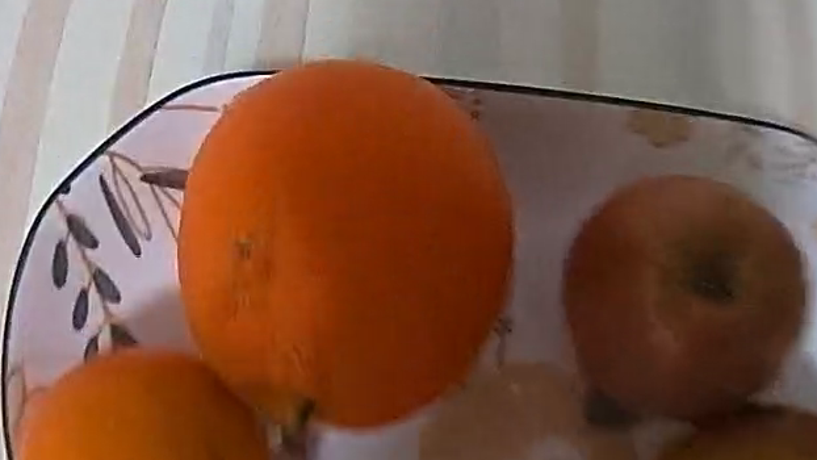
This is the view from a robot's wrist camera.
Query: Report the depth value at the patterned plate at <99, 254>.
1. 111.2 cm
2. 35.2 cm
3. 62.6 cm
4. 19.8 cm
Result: 4. 19.8 cm
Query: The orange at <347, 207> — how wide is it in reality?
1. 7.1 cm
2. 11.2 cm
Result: 1. 7.1 cm
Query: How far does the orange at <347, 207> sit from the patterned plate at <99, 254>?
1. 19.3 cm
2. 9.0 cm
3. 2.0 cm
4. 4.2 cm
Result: 2. 9.0 cm
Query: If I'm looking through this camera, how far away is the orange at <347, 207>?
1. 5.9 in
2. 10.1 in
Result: 1. 5.9 in
